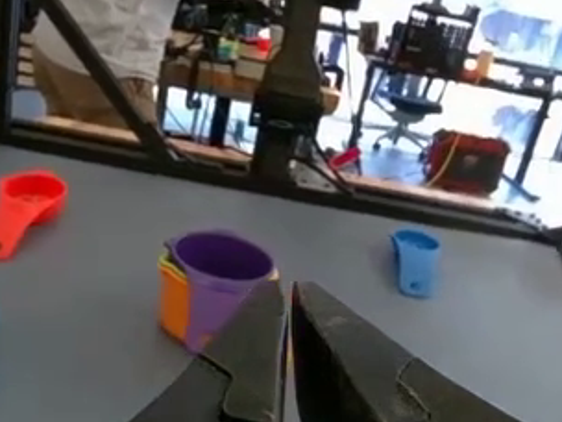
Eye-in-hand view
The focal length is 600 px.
### Can you tell how far pixel (x=324, y=404) is from the camera in meters? Use a full sentence.
Pixel (x=324, y=404) appears at a camera distance of 0.079 metres.

### Which of the two, pixel (x=496, y=332) or pixel (x=254, y=334), is further from the camera? Use a full sentence.
In terms of distance to the camera, between pixel (x=496, y=332) and pixel (x=254, y=334) the larger belongs to pixel (x=496, y=332).

### How much farther into the scene does pixel (x=37, y=99) lie than pixel (x=224, y=343) in meters? Use a full sentence.
Pixel (x=37, y=99) is more remote from the camera than pixel (x=224, y=343) by 0.737 metres.

### Quick one: depth of pixel (x=100, y=174) in meters? Use a full sentence.
The scene depth at pixel (x=100, y=174) is 0.720 metres.

### What's the depth to pixel (x=98, y=204) in meters? Use a full sentence.
Along the camera's viewing axis, pixel (x=98, y=204) is 0.636 metres out.

